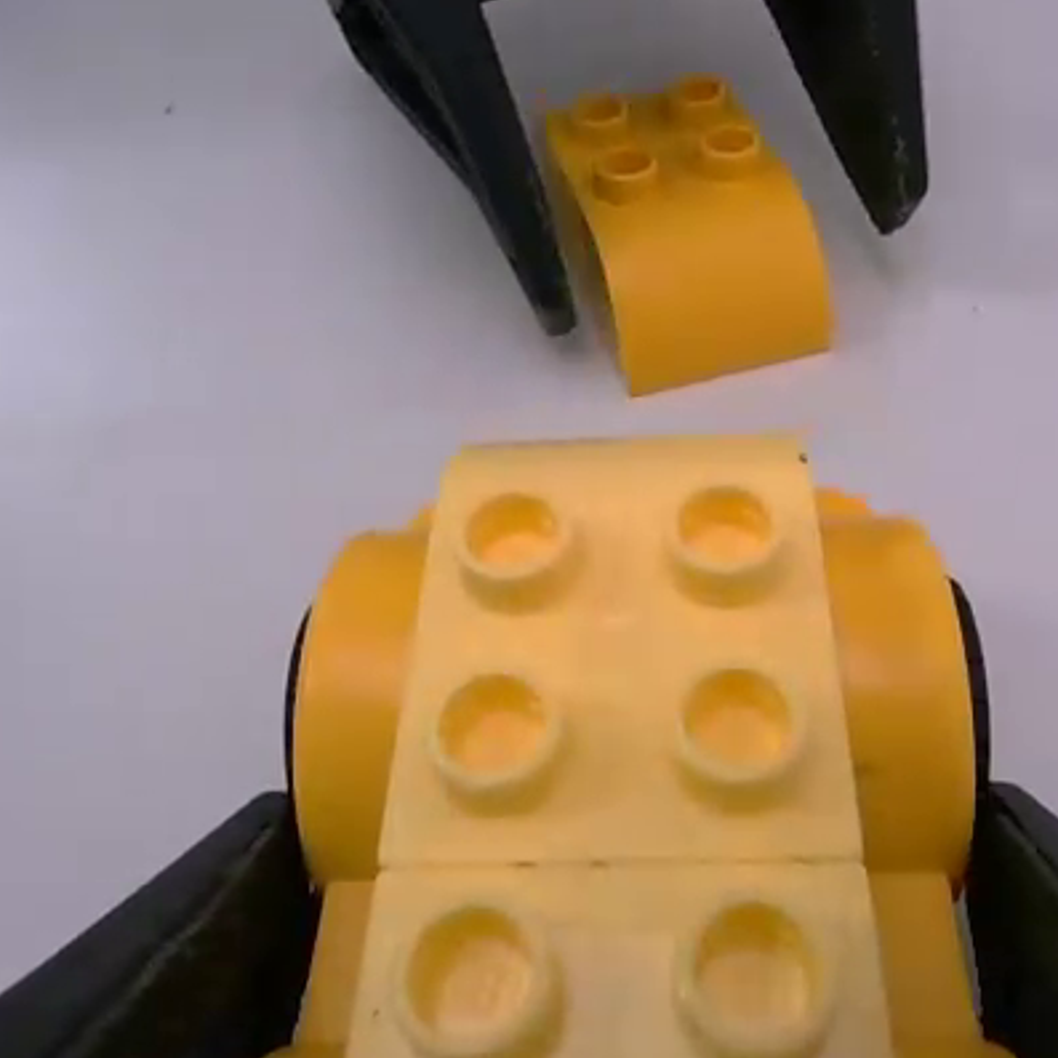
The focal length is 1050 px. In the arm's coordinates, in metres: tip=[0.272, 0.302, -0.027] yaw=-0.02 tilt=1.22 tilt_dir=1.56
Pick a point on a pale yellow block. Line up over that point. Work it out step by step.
Pale yellow block: pixel (622, 683)
Where the gripper would land: (642, 851)
Offset right in the picture ≈ 0.000 m
Offset up in the picture ≈ 0.000 m
Picture right, in the arm's axes = (cos(yaw), sin(yaw)) = (cos(-0.02), sin(-0.02)) = (1.000, -0.020)
Picture up, in the arm's axes = (-sin(yaw), cos(yaw)) = (0.020, 1.000)
Move = offset right × picture right + offset up × picture up = 0.000 × (1.000, -0.020) + 0.000 × (0.020, 1.000) = (0.000, 0.000) m
Target = tip + move = (0.272, 0.302) + (0.000, 0.000) = (0.272, 0.302) m
Length of the move = √(0.000² + 0.000²) = 0.000 m
Lined up before moving (within 0.02 m)? 0.000 < 0.02, so yes
